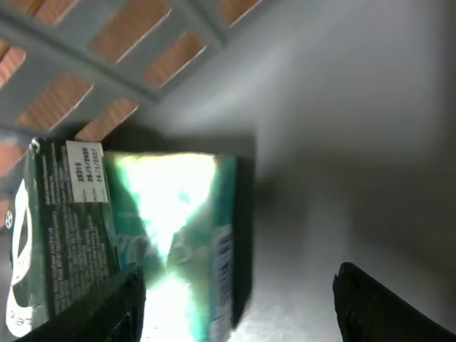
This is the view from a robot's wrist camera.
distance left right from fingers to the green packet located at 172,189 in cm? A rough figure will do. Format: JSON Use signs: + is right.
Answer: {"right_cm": -2}
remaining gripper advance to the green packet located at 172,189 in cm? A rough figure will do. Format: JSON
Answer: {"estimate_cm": 3}
